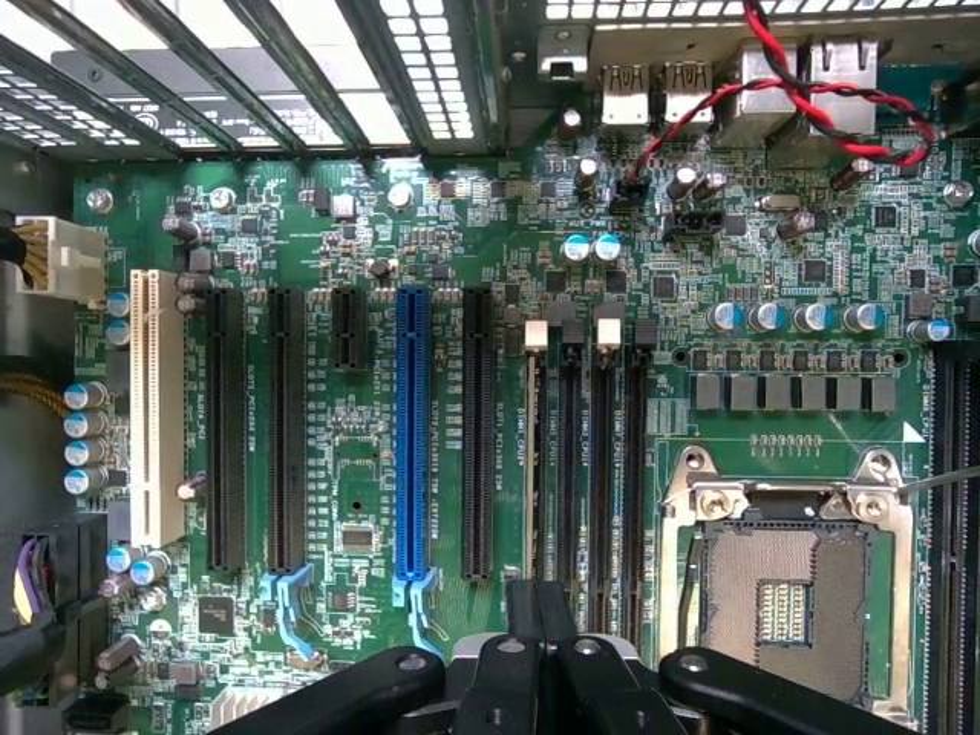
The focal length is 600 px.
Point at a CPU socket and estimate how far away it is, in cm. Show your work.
Location: (789, 590)
Opposite edges: (658, 577), (910, 586)
Apparent size = sqrt((910 - 658)**2 + (586 - 577)**2) = 252 px
Physical size ~ 7.8 cm
Distance = focal length * physical size / apparent size = 600 * 7.8 / 252 = 18.6 cm
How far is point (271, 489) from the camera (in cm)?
18.9
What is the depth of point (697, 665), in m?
0.096
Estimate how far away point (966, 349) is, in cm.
17.1
